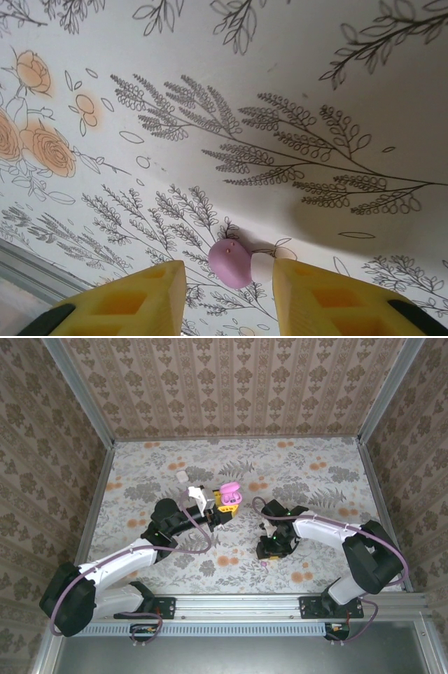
fingers to the pink earbud at pixel column 230, row 263 forward along the approach axis (cm) = 1.1
